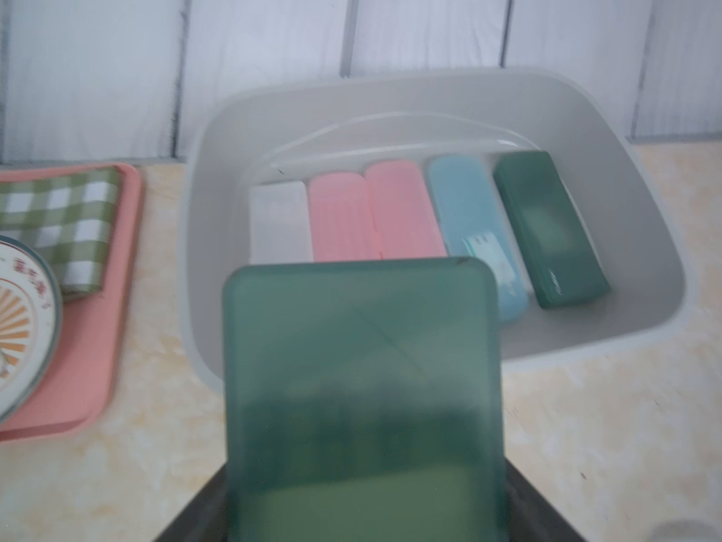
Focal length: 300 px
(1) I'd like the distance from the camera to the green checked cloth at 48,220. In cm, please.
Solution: 35.0
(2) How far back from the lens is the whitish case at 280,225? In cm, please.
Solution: 34.9
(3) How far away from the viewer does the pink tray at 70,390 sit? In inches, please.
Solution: 11.4
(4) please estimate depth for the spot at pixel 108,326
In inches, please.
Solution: 12.5
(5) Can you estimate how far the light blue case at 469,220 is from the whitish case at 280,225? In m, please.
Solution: 0.223
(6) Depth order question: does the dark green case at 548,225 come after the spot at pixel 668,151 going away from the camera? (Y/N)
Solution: N
